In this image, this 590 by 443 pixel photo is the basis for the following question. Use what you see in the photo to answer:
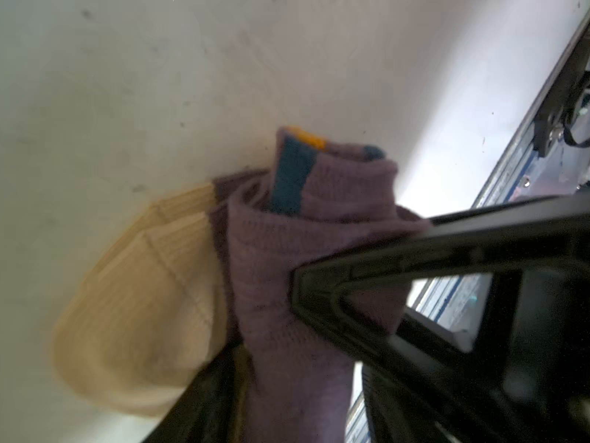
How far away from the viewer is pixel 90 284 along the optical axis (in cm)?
6.5

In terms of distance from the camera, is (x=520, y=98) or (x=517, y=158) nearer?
(x=520, y=98)

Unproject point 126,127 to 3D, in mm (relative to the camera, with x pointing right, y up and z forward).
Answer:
(-40, 21, 59)

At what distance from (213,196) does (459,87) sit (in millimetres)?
146

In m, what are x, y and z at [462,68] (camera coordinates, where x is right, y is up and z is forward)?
(0.090, 0.077, 0.131)

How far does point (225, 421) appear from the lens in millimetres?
80

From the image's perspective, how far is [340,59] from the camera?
0.086 meters

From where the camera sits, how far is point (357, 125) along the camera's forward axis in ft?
0.333

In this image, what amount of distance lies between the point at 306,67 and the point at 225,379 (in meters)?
0.100

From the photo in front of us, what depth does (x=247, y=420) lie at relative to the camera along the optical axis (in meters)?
0.083

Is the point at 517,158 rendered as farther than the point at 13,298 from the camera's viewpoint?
Yes

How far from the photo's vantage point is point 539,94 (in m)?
0.215

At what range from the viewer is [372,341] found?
68mm

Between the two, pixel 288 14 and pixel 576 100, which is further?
pixel 576 100

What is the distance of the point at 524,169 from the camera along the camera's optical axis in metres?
0.258

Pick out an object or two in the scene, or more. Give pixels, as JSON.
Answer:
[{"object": "purple sock", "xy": [290, 250]}]

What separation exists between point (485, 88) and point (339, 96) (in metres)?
0.126

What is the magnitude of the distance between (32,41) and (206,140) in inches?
1.39
